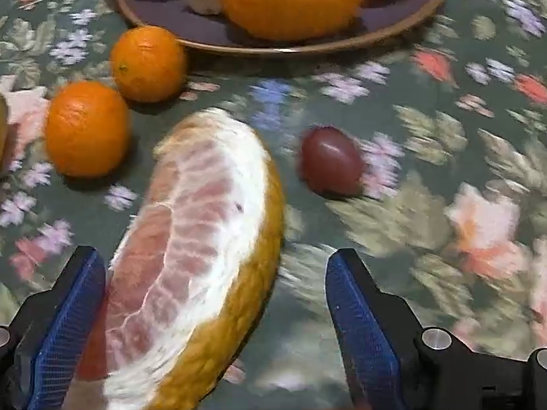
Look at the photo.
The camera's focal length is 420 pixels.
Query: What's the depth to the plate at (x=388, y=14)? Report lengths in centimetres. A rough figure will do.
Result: 18 cm
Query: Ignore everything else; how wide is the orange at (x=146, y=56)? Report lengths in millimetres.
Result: 32 mm
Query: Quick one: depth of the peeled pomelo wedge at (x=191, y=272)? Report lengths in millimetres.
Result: 104 mm
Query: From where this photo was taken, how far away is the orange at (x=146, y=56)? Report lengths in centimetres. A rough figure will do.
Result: 17 cm
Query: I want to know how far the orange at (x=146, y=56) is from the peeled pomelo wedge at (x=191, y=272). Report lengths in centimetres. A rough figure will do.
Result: 10 cm
